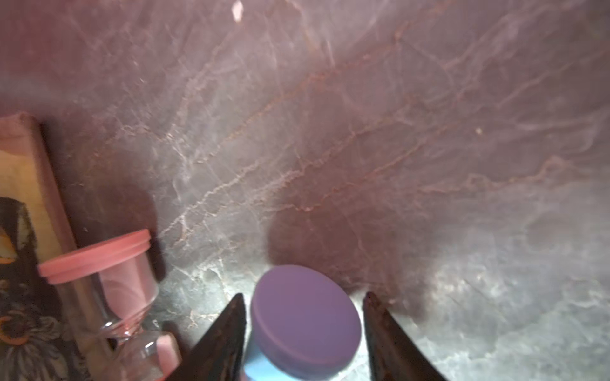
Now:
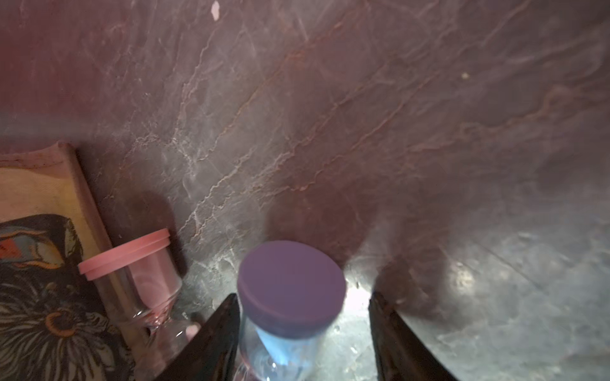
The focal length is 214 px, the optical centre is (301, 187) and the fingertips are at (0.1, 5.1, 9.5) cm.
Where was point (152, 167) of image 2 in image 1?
[137, 160]
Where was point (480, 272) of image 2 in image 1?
[467, 309]
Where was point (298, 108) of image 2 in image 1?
[314, 129]
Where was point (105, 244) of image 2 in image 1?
[67, 237]
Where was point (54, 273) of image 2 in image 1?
[6, 269]
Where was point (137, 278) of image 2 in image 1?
[106, 282]
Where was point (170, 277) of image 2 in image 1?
[147, 284]
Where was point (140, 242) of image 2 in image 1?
[120, 244]
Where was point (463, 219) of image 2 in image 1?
[459, 260]
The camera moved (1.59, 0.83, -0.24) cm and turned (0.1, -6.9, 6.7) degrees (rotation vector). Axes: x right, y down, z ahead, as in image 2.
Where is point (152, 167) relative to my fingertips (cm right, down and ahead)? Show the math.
In image 1: (137, 160)
Lens distortion: small
With the camera's turn undone = (137, 160) rotated by (-0.1, 6.9, -6.7) degrees = (173, 179)
Disparity in x = 173 - 152 = 21 px
Pixels from centre = 173 - 301 = -128 px
Depth = (focal length * move right - pixels from centre * move ahead) / disparity = (214 * 1.59 - (-128) * (-0.24)) / 21 = (340.26 - 30.72) / 21 = 309.54 / 21 = 14.7 cm
Right of the camera = (x - centre x) * depth / focal length = (152 - 301) * 14.7 / 214 = -10.2 cm
Down from the camera = (y - centre y) * depth / focal length = (167 - 187) * 14.7 / 214 = -1.4 cm
From the fingertips = (right, down, depth) - fingertips = (-10.2, -1.4, 14.7) - (0.1, 5.1, 9.5) = (-10.3, -6.5, 5.2) cm
If I closed now, would that point be between the fingertips? no
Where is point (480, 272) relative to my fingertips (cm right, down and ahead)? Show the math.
In image 1: (467, 309)
Lens distortion: small
With the camera's turn undone = (467, 309) rotated by (-0.1, 6.9, -6.7) degrees = (528, 300)
Disparity in x = 528 - 480 = 48 px
Pixels from centre = 528 - 301 = 227 px
Depth = (focal length * move right - pixels from centre * move ahead) / disparity = (214 * 1.59 - 227 * (-0.24)) / 48 = (340.26 - (-54.48)) / 48 = 394.74 / 48 = 8.2 cm
Right of the camera ≈ 6.9 cm
Down from the camera ≈ 3.0 cm
From the fingertips = (right, down, depth) - fingertips = (6.9, 3.0, 8.2) - (0.1, 5.1, 9.5) = (6.8, -2.1, -1.3) cm
If I closed now, would that point be between the fingertips? no
